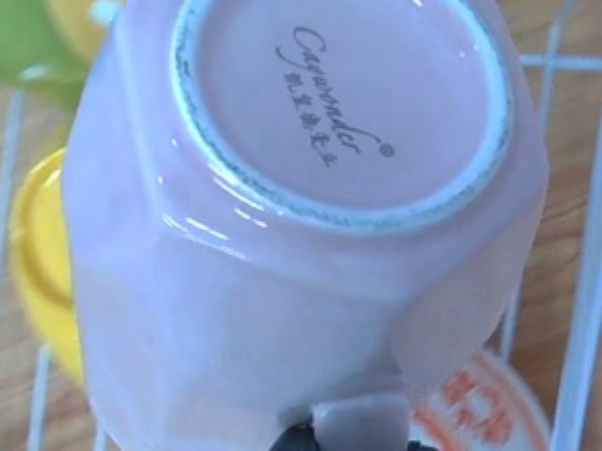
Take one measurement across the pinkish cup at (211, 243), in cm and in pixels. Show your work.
Actual size: about 6.7 cm
Edges: (62, 190), (485, 341)
Apparent size = sqrt((485 - 62)^2 + (341 - 190)^2) = 449 px
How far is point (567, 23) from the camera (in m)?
0.304
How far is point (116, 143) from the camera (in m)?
0.116
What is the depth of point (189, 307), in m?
0.119
